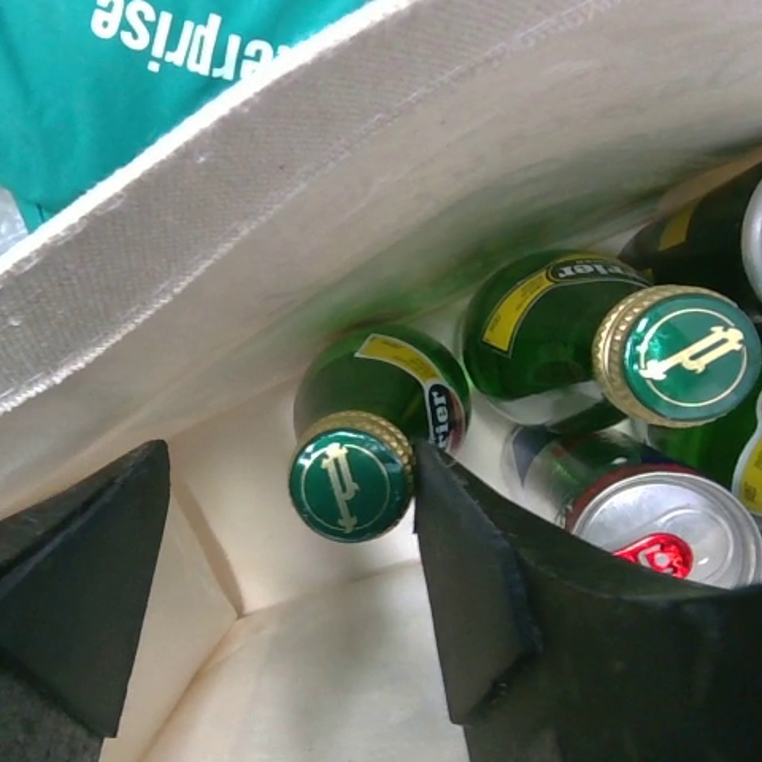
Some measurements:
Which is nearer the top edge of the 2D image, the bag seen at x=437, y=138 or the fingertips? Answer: the bag seen at x=437, y=138
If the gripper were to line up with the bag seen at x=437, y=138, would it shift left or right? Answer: right
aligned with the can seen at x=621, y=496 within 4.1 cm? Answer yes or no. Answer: no
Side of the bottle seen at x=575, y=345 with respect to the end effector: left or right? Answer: right
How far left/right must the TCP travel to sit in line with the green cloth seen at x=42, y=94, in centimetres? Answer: 12 to the left
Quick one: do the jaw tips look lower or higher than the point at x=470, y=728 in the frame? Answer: higher
